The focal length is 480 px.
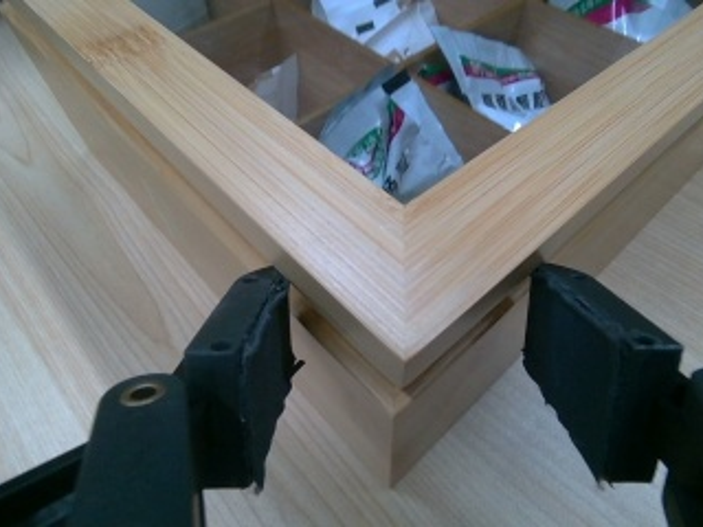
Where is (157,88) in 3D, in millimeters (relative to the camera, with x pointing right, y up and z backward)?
(-46, 42, -116)

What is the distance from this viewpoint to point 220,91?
0.113m

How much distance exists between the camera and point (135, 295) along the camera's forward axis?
0.201m

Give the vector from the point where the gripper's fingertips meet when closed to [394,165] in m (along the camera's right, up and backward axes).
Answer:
(-0.001, 0.034, -0.022)

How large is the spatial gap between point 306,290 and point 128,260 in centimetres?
15.2

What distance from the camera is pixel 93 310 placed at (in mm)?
198

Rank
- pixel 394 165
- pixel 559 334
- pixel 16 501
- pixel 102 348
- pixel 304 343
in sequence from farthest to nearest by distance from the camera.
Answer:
pixel 102 348, pixel 394 165, pixel 304 343, pixel 559 334, pixel 16 501

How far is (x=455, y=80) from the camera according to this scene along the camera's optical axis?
0.159 meters

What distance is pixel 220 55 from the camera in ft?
0.605

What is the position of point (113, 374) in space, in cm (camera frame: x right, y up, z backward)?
(-8.9, -4.1, -18.1)

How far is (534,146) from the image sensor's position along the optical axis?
3.90 inches

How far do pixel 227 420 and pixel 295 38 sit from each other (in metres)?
0.164

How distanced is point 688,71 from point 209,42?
0.158m

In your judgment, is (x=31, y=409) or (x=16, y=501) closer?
(x=16, y=501)

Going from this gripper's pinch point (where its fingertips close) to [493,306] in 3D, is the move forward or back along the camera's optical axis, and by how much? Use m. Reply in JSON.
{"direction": "back", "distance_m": 0.027}

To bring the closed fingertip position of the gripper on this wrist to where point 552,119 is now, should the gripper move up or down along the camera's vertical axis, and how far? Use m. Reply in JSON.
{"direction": "up", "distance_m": 0.039}

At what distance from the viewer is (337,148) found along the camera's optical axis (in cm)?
14.3

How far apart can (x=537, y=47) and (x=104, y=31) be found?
15.3 cm

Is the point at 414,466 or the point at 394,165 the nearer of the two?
the point at 394,165

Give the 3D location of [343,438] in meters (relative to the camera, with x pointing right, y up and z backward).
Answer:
(-0.002, -0.057, -0.157)

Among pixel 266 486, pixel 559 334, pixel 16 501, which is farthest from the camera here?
pixel 266 486

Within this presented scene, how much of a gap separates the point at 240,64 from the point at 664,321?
0.195 meters

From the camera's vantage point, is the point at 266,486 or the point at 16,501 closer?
the point at 16,501

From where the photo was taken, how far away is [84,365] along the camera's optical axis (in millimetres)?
184

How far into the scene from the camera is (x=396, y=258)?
0.270 feet

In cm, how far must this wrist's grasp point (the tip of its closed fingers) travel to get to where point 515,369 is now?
8.3

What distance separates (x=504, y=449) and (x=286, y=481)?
7.3cm
